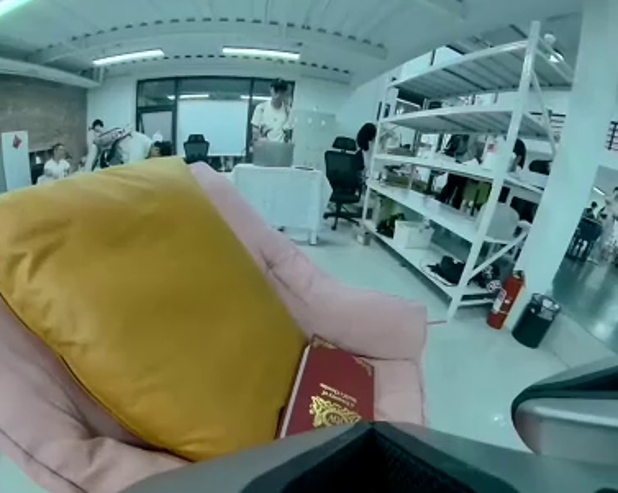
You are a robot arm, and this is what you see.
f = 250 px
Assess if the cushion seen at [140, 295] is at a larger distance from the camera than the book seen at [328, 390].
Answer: no
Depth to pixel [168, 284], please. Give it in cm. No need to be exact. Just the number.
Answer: 31
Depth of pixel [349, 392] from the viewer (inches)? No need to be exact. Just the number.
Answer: 16
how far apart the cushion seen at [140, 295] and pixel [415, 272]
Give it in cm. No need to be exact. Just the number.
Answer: 226
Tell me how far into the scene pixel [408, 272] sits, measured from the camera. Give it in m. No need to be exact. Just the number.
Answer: 2.18
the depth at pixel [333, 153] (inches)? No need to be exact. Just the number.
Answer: 140
